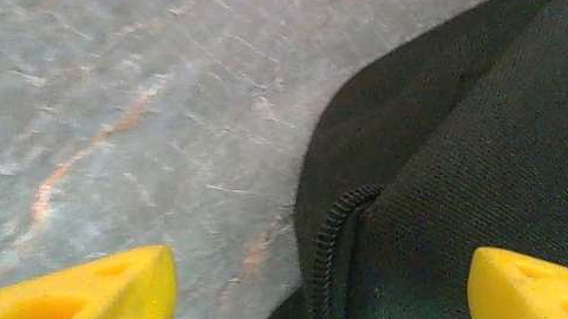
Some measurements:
You point straight at the zipper at 326,318 after moving 0.1 cm right and 3.0 cm down.
The fingertips would draw level with the zipper at 326,318 after a forward move of 1.2 cm.
